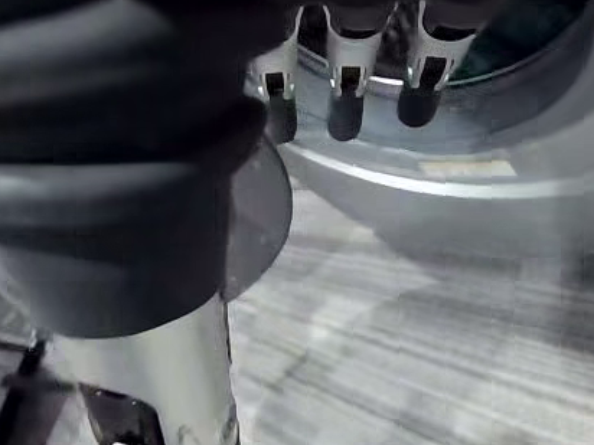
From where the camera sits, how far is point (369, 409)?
0.68 meters

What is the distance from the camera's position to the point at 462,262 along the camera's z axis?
667 mm

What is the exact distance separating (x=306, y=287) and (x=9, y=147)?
2.684 feet

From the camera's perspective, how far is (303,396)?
2.511 ft

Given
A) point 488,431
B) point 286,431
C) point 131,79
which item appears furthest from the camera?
point 286,431

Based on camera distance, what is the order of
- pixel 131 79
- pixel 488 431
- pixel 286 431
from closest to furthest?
1. pixel 131 79
2. pixel 488 431
3. pixel 286 431

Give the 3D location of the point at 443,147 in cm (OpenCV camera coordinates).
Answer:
(14.2, -7.3, 42.6)

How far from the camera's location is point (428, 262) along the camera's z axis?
2.310 feet

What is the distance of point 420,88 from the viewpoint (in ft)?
0.55

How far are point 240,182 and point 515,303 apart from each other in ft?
1.34

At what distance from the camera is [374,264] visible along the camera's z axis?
0.77 m

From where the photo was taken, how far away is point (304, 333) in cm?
81.3

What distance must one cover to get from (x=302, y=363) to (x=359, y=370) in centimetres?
12.3

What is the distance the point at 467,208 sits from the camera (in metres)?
0.54

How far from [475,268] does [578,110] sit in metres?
0.38

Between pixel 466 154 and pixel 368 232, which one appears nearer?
pixel 466 154

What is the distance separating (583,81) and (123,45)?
32.4 centimetres

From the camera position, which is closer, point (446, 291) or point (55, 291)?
point (55, 291)

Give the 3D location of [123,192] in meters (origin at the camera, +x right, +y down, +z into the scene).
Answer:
(-0.019, -0.003, 0.046)

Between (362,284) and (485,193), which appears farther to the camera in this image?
(362,284)

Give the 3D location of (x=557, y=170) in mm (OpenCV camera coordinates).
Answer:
(234, -47, 396)

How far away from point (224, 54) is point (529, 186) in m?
0.46

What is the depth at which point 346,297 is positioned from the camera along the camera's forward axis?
0.78 metres
